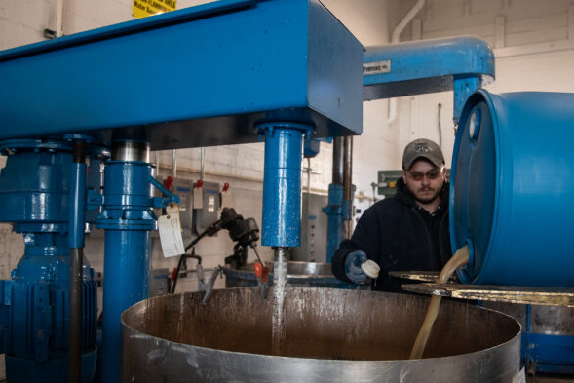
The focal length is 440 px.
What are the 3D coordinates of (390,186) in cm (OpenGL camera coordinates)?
(113, 5, -476)

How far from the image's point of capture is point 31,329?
1.27 metres

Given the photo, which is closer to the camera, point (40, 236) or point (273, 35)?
point (273, 35)

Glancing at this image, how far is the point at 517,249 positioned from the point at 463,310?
9.2 inches

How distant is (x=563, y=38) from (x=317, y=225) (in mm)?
3927

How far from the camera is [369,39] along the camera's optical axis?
17.7 feet

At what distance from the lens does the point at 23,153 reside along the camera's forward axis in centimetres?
131

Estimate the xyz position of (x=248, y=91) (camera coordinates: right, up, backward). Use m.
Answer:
(-0.07, 0.19, -0.87)

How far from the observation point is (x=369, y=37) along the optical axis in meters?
5.39

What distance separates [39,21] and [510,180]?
2.24 metres

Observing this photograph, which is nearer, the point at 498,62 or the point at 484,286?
the point at 484,286

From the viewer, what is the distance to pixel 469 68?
1711 millimetres

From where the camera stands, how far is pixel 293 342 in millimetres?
1138

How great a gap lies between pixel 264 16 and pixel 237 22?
7cm

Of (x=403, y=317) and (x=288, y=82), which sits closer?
(x=288, y=82)

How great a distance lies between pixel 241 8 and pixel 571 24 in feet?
18.8

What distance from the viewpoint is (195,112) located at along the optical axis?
0.94 m

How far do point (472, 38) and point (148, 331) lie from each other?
5.23ft

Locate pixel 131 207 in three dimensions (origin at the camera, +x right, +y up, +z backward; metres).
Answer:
(-0.41, -0.04, -1.20)

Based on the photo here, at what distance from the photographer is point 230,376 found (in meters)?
0.57

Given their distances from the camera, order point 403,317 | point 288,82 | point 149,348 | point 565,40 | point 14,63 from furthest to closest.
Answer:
point 565,40 > point 14,63 > point 403,317 > point 288,82 > point 149,348

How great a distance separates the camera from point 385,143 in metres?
5.89

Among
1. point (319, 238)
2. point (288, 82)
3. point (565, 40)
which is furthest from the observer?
point (565, 40)
